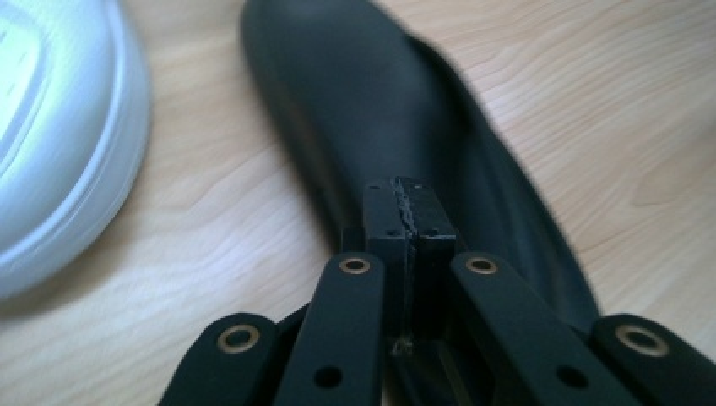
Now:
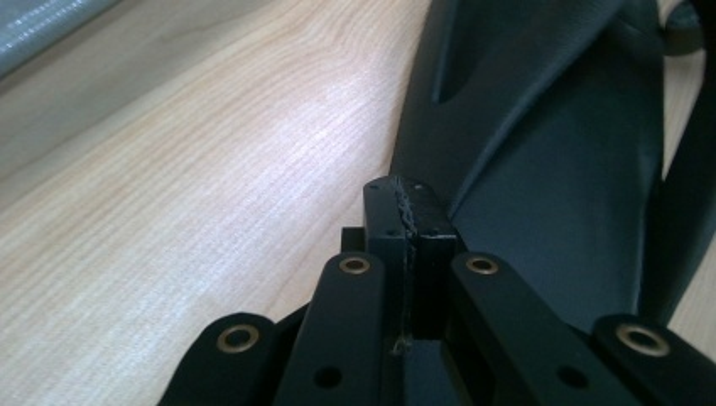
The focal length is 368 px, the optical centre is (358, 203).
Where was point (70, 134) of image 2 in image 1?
out of view
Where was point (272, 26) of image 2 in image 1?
out of view
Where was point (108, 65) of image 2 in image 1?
out of view
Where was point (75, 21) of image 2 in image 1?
out of view
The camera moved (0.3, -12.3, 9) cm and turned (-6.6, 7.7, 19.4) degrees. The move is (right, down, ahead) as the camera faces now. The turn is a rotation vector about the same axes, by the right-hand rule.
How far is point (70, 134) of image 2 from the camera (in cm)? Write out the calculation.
Same point in image 1: out of view, so can't triangulate
Depth by eye ≈ 12.5 cm
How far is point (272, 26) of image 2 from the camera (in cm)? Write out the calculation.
Same point in image 1: out of view, so can't triangulate
Depth by eye ≈ 15.7 cm
